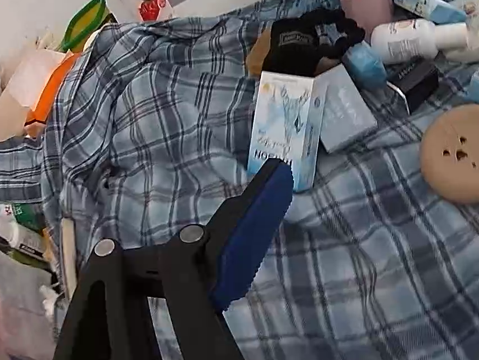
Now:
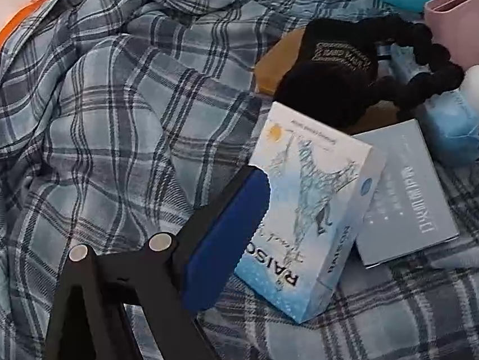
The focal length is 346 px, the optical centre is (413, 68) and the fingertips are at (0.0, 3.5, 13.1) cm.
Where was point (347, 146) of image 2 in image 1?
[303, 82]
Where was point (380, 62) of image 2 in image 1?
[321, 37]
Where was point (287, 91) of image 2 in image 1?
[268, 65]
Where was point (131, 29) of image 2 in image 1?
[153, 58]
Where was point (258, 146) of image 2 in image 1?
[257, 100]
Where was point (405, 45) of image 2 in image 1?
[331, 23]
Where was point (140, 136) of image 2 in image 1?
[184, 120]
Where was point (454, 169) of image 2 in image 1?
[375, 90]
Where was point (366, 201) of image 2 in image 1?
[320, 112]
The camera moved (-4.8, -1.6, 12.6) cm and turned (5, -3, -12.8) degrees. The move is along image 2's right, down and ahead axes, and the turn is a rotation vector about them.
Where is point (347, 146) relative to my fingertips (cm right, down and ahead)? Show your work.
Match in image 1: (303, 82)
Lens distortion: small
With the camera's turn undone = (303, 82) rotated by (-5, 3, 12.8) degrees = (318, 89)
Parallax in y = 89 - 146 = -57 px
Pixels from centre = 89 - 68 = 21 px
Depth = (focal length × move down - pixels from centre × move ahead) / parallax = (346 × (-1.6) - 21 × 12.6) / (-57) = (-553.6 - 264.6) / (-57) = -818.2 / (-57) = 14.4 cm
Right of the camera ≈ -2.8 cm
Down from the camera ≈ 3.4 cm
Offset = (right, down, depth) - fingertips = (-2.8, 3.4, 14.4) - (0.0, 3.5, 13.1) = (-2.8, -0.1, 1.3) cm
Is that point where the fingertips would close? maybe
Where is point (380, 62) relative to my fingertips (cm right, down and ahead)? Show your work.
Match in image 1: (321, 37)
Lens distortion: too large to triangulate
Depth ≈ 21.0 cm
Right of the camera = (x - centre x) × depth / focal length = (380 - 413) × 21.0 / 346 = -2.0 cm
Down from the camera = (y - centre y) × depth / focal length = (62 - 68) × 21.0 / 346 = -0.4 cm
Offset = (right, down, depth) - fingertips = (-2.0, -0.4, 21.0) - (0.0, 3.5, 13.1) = (-2.0, -3.9, 7.9) cm
Is that point where the fingertips would close? no
